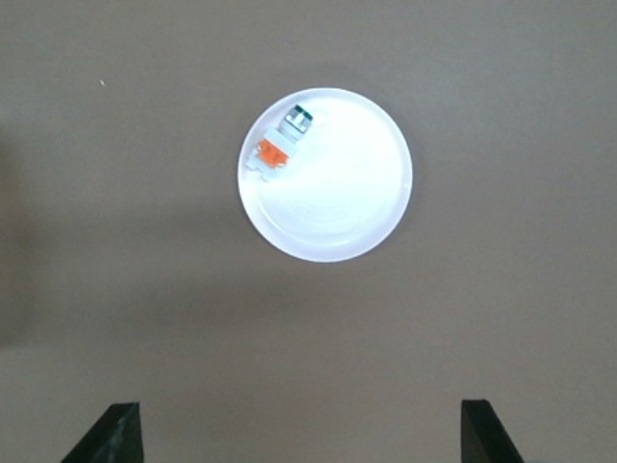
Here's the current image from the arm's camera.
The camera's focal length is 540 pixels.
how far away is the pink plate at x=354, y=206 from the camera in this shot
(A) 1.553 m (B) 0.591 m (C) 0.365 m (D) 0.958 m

B

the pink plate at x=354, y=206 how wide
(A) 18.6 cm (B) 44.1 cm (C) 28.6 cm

A

